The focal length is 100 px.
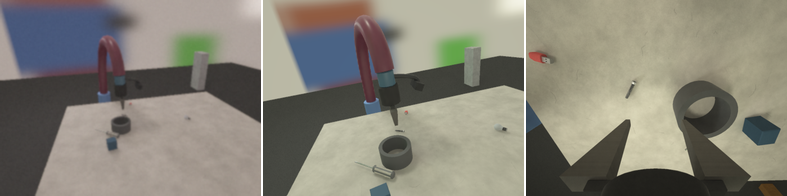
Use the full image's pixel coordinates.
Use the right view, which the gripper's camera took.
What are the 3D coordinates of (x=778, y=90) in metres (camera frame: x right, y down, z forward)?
(0.239, -0.015, 0.197)

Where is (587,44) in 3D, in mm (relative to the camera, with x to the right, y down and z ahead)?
(-111, -86, 160)

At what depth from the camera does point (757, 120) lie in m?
0.21

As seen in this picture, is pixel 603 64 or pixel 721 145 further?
pixel 721 145

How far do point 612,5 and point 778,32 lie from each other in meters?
0.25

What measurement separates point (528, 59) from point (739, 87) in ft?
1.25

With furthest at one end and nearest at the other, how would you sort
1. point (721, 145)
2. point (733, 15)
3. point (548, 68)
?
point (721, 145)
point (548, 68)
point (733, 15)

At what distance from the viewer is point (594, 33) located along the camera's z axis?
0.15m

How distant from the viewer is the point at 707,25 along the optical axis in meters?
0.15

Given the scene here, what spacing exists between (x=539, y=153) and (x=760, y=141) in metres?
2.44

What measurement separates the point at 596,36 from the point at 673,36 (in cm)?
12.0

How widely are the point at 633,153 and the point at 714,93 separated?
0.25m

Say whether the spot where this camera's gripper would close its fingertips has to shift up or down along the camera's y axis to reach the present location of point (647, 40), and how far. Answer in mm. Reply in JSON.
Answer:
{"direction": "up", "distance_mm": 121}

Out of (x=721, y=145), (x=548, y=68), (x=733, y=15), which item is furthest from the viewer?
(x=721, y=145)

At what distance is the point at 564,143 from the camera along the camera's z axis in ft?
0.85

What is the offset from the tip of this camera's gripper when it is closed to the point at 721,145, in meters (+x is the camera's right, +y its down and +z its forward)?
(0.172, 0.095, 0.138)

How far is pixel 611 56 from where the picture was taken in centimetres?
16.8

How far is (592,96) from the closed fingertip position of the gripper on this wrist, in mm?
151

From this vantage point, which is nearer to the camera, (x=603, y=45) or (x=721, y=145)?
(x=603, y=45)

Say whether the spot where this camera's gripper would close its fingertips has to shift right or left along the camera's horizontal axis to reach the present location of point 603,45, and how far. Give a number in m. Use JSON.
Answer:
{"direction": "left", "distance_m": 0.085}

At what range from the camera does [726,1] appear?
138mm

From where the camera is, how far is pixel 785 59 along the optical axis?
17.1 centimetres

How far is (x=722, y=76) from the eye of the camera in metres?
0.18

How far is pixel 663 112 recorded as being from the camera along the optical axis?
21.7cm

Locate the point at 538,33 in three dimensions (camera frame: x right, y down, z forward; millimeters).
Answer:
(-181, -99, 154)

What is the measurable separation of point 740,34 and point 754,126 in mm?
177
